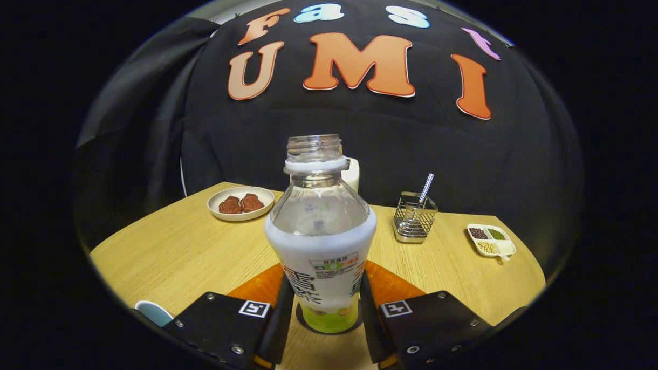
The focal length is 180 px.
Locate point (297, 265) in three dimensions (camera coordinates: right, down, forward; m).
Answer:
(-0.016, 0.046, 0.080)

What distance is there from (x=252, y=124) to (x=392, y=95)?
47.3 cm

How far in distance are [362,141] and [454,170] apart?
302 mm

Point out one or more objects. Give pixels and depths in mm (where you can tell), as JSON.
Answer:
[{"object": "wooden table", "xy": [183, 252]}, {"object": "uncapped bottle", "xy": [322, 225], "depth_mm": 79}, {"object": "dark round coaster", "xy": [300, 316]}, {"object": "spoon", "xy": [426, 188], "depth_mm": 352}, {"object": "light blue cup", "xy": [153, 313]}]

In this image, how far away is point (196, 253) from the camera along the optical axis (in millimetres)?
236

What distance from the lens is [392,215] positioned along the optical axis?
0.45 meters

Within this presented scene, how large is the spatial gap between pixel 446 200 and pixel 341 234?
1.764ft

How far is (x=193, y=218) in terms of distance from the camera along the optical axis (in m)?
0.34

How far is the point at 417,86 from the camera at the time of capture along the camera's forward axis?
37.8 centimetres

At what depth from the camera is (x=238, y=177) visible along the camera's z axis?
659mm

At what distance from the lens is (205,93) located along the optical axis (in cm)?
56.6

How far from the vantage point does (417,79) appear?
14.55 inches

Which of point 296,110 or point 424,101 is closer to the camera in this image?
point 424,101

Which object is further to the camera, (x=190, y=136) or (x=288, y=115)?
(x=190, y=136)

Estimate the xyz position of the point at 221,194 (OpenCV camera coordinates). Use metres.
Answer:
(-0.317, 0.030, 0.456)

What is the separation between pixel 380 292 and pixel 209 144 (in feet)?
2.77

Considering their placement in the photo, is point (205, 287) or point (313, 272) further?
point (205, 287)

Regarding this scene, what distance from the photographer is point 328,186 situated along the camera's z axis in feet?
0.29
